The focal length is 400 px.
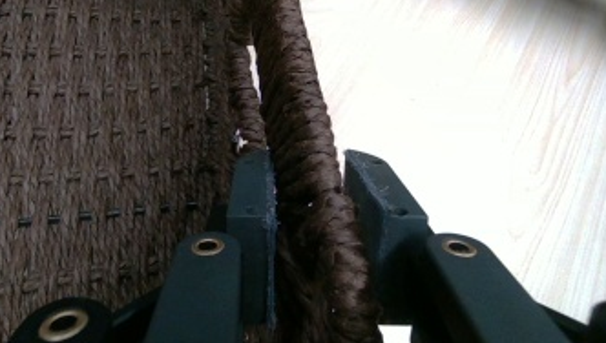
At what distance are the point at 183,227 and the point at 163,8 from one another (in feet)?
0.450

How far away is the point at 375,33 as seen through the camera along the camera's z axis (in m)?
0.284

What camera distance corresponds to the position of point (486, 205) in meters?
0.240

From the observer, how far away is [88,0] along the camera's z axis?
0.723 feet

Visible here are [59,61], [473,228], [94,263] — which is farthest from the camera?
[473,228]

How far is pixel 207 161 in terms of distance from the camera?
0.199 meters

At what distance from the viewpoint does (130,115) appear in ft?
0.653

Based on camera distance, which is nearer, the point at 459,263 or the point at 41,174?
the point at 459,263

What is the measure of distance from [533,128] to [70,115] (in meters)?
0.288

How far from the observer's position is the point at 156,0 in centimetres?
23.2

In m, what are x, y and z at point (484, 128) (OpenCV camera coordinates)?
(0.118, -0.028, 0.268)

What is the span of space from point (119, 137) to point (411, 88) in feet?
0.607

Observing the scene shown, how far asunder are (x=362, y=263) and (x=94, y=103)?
0.582 ft

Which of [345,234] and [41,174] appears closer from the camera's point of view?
[345,234]

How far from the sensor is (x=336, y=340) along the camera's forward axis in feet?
0.240

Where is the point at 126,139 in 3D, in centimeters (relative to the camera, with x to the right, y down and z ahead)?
(-8.9, -1.6, 19.3)

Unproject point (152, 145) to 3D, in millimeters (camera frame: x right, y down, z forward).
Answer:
(-77, -13, 196)

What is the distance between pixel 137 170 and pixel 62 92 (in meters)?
0.060

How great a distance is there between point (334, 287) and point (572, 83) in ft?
1.051

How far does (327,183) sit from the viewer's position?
0.292 ft

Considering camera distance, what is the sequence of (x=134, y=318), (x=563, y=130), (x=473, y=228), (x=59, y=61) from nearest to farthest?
(x=134, y=318)
(x=59, y=61)
(x=473, y=228)
(x=563, y=130)

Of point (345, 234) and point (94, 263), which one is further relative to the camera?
point (94, 263)

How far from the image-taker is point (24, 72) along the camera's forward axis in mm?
194
